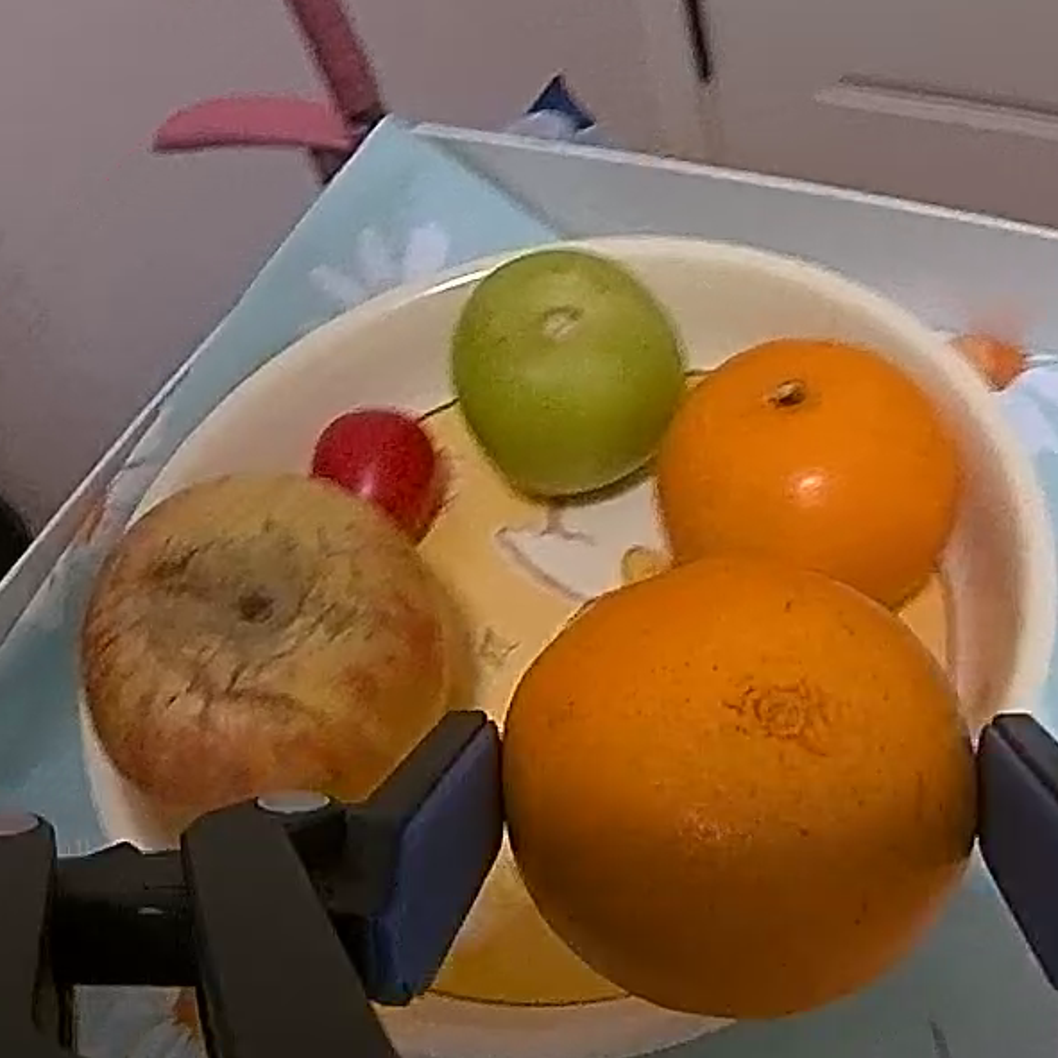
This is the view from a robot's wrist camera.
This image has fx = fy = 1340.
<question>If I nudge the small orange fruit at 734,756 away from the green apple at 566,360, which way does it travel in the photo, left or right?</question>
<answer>right</answer>
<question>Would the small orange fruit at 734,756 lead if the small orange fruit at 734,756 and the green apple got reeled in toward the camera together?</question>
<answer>yes</answer>
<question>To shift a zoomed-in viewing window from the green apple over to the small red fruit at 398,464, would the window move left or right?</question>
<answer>left</answer>
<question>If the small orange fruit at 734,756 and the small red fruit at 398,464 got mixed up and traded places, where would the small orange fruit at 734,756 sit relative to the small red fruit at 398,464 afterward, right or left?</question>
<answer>left</answer>
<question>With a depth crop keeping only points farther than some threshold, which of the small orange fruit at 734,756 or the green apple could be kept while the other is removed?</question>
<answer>the green apple</answer>
